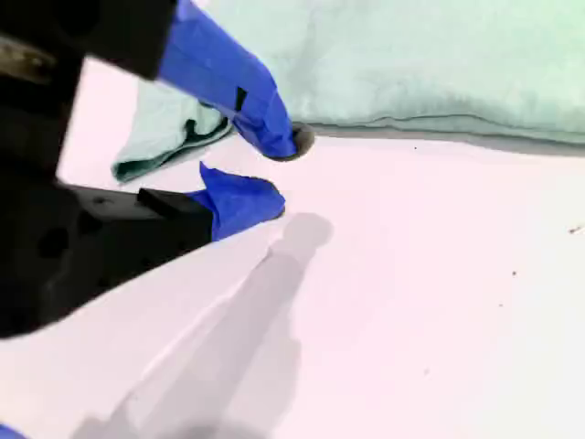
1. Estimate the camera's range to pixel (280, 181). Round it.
0.19 m
